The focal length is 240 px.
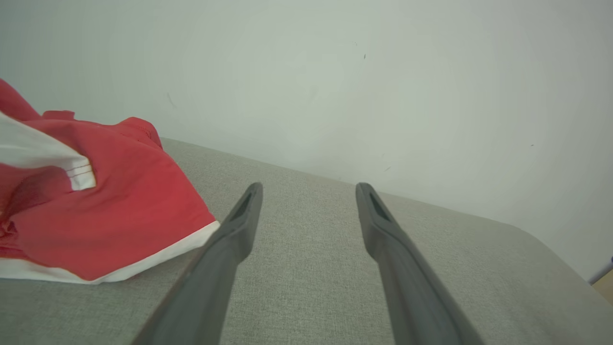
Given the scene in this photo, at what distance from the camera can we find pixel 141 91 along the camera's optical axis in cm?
52.6

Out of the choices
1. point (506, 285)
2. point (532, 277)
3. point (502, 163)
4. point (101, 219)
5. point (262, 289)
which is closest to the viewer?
point (101, 219)

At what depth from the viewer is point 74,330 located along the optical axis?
0.15 meters

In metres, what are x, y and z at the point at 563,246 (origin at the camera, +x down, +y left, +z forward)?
(0.305, -0.965, 0.830)

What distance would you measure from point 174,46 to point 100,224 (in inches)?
17.82

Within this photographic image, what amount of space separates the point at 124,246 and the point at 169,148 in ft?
0.85

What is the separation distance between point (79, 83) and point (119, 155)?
523mm

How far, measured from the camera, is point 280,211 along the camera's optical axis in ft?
1.05

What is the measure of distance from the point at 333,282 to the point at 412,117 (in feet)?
1.57

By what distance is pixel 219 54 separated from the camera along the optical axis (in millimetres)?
503

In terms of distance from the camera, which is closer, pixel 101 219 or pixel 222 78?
pixel 101 219

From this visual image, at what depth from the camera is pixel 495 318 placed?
0.876ft

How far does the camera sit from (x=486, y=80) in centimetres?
55.6

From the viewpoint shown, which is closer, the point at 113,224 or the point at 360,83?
the point at 113,224

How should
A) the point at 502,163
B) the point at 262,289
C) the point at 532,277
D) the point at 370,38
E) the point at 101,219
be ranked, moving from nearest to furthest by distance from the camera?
the point at 101,219 → the point at 262,289 → the point at 532,277 → the point at 370,38 → the point at 502,163

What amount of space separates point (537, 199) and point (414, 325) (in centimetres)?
98.4

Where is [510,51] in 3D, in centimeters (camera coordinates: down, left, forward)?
(-26.5, -47.7, 52.9)

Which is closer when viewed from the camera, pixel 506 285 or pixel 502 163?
pixel 506 285

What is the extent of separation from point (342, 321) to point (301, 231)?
0.359 ft

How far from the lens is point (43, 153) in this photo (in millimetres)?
148

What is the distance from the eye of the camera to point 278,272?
0.778ft

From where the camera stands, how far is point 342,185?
0.46 metres

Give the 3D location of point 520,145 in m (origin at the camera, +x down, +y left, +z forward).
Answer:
(-0.054, -0.596, 0.635)
